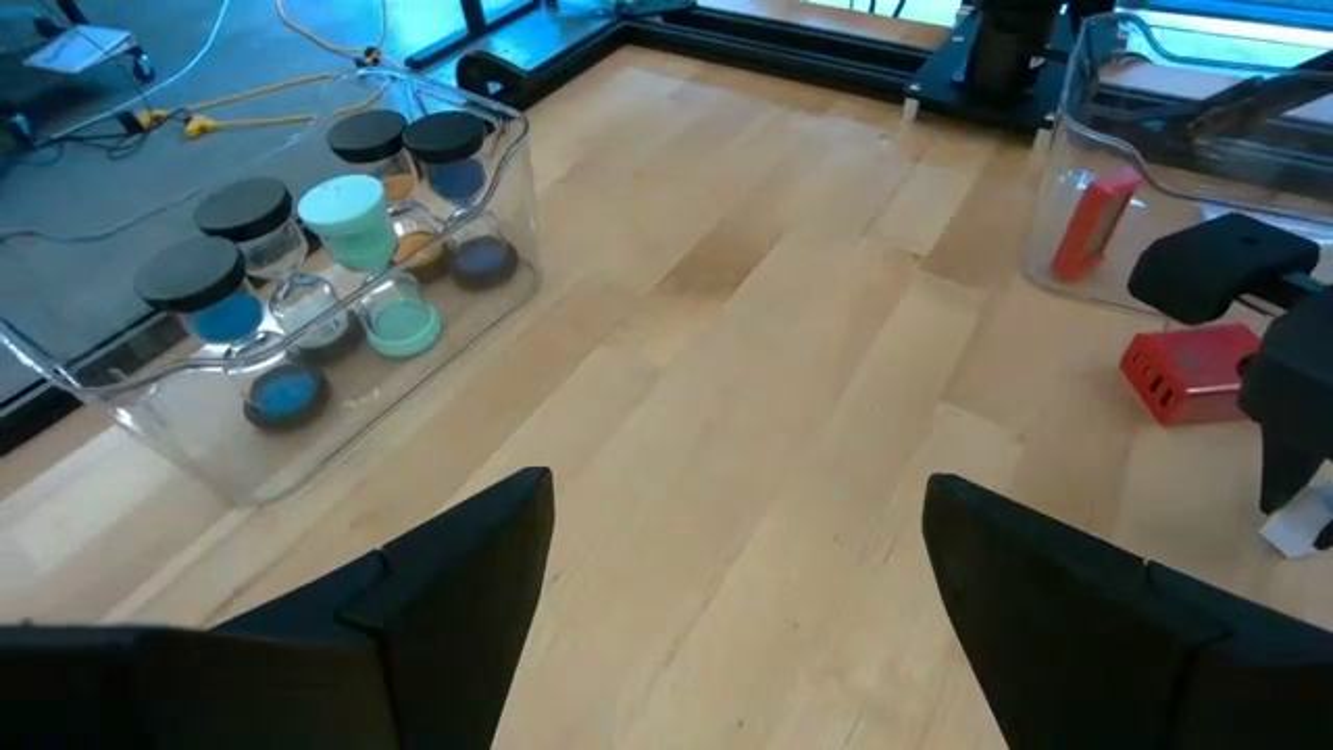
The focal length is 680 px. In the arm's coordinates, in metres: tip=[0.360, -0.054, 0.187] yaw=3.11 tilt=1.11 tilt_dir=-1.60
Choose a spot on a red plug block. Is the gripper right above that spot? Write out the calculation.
Red plug block: at (1177, 363)
Spot straight below the gripper: below the image
Offset right in the image ≈ 0.246 m
Offset up in the image ≈ 0.182 m
Image right, in the arm's axes = (cos(yaw), sin(yaw)) = (cos(3.11), sin(3.11)) = (-1.000, 0.032)
Image up, in the arm's axes = (-sin(yaw), cos(yaw)) = (-0.032, -1.000)
Move = offset right × image right + offset up × image up = 0.246 × (-1.000, 0.032) + 0.182 × (-0.032, -1.000) = (-0.252, -0.174) m
Target = tip + move = (0.360, -0.054) + (-0.252, -0.174) = (0.108, -0.228) m
Distance to move = √((-0.252)² + (-0.174)²) = 0.306 m
Lined up (within 0.02 m)? 0.306 ≥ 0.02, so no
